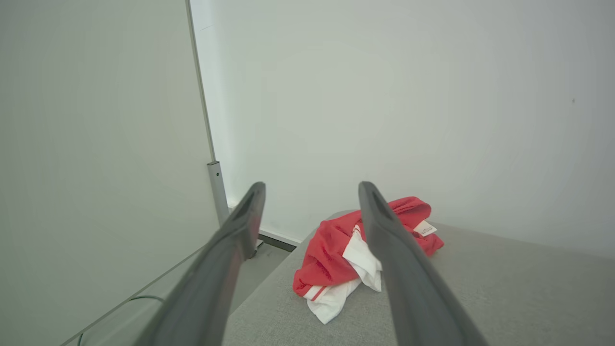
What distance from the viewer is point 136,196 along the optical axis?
24.98 inches

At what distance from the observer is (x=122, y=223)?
606 mm

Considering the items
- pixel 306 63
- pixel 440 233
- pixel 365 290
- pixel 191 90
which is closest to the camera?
pixel 365 290

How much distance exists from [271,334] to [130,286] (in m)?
0.594

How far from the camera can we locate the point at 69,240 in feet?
1.644

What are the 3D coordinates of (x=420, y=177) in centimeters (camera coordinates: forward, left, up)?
(60.6, -29.1, 1.9)

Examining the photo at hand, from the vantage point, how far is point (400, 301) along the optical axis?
6.7 centimetres

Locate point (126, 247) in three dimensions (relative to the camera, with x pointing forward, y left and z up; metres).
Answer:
(0.618, 0.501, -0.173)

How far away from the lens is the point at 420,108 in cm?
56.5

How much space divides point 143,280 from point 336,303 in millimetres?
662

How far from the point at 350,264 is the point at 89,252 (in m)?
0.638

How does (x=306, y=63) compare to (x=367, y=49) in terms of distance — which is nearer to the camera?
(x=367, y=49)

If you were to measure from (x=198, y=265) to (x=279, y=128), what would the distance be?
740 millimetres

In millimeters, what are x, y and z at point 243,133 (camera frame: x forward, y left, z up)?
(852, 240, 188)

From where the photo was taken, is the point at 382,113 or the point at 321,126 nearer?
the point at 382,113

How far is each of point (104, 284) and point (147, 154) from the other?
1.185 feet

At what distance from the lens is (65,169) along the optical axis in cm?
48.6

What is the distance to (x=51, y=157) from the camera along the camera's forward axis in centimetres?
46.2

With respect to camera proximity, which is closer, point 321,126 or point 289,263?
point 289,263

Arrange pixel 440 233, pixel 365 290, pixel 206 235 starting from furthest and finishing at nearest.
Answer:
pixel 206 235 → pixel 440 233 → pixel 365 290

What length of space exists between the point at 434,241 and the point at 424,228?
2.7 cm

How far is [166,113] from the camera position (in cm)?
69.2

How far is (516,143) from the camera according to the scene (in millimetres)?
491
